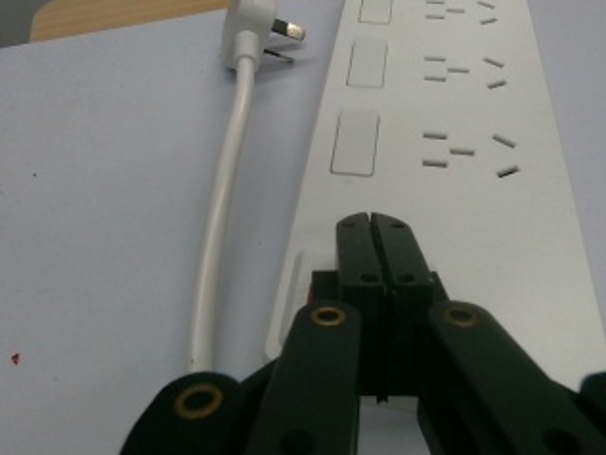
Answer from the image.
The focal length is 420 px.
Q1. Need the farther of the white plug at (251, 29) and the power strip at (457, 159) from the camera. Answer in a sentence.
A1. That would be the white plug.

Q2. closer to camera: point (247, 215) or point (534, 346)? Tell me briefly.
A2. Point (534, 346), I think.

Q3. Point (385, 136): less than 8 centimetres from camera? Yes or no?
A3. No.

